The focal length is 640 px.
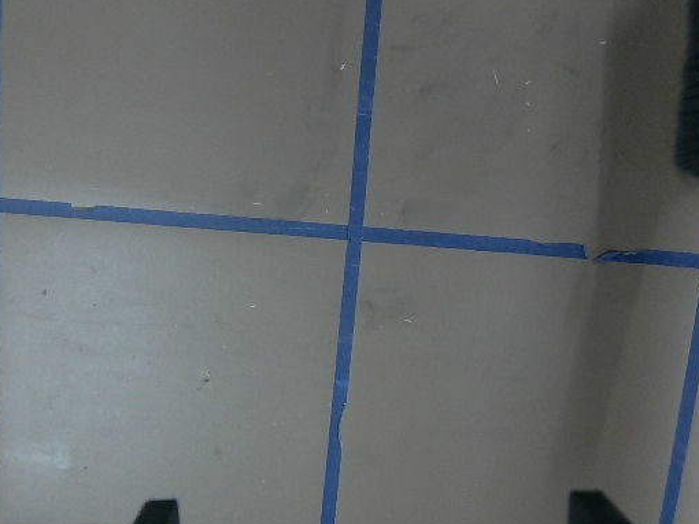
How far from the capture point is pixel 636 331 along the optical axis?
438mm

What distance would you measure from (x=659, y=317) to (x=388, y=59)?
0.250 meters

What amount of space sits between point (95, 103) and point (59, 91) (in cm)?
2.4

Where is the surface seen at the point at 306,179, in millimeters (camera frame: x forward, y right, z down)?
(420, -29, -54)

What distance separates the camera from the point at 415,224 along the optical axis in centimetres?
42.5

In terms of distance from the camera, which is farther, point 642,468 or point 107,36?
point 642,468

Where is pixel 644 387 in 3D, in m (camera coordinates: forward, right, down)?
(0.443, 0.202, 0.086)

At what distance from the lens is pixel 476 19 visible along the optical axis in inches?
16.16

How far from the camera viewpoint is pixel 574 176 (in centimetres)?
42.4

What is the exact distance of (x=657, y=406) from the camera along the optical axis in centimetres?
44.5

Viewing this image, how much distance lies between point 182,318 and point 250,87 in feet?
0.526

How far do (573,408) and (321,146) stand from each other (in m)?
0.248

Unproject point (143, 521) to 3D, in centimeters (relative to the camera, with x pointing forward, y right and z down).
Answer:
(12.9, -4.3, 5.4)

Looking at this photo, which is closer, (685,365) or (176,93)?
(176,93)

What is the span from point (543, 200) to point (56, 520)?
0.407 m

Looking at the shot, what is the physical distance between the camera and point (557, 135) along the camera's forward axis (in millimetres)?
421

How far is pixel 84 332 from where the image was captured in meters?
0.428

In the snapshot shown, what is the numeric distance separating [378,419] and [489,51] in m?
0.254

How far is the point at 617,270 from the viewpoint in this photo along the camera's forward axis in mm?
432

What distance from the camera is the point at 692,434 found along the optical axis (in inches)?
17.62
